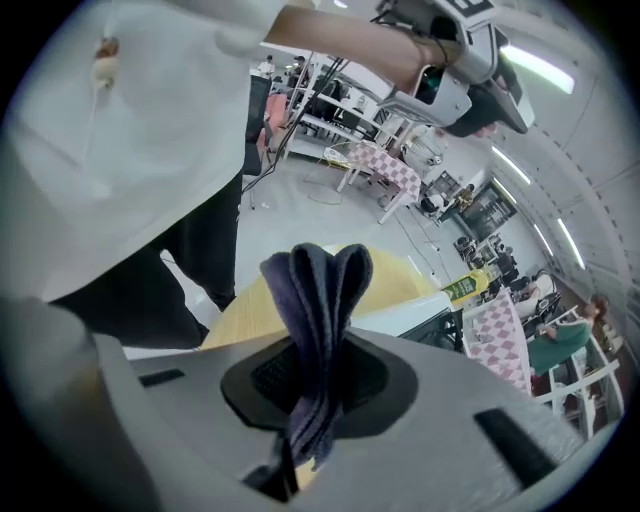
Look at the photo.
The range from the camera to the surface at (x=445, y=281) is one hundred ninety-six centimetres.
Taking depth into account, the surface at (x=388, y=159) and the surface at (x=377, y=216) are eighty-two centimetres apart.
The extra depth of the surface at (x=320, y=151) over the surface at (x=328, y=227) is seventy-four centimetres.
